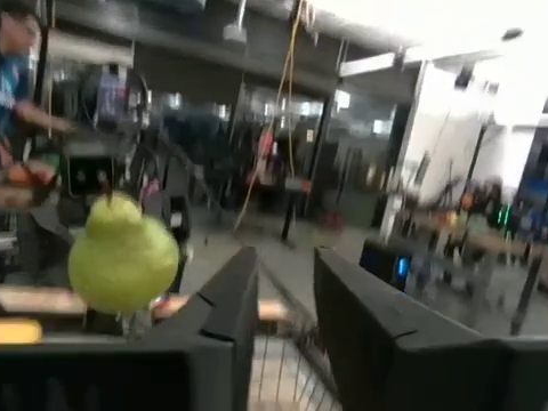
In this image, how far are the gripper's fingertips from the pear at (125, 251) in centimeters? 17 centimetres
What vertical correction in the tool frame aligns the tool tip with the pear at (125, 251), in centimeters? 6 centimetres down
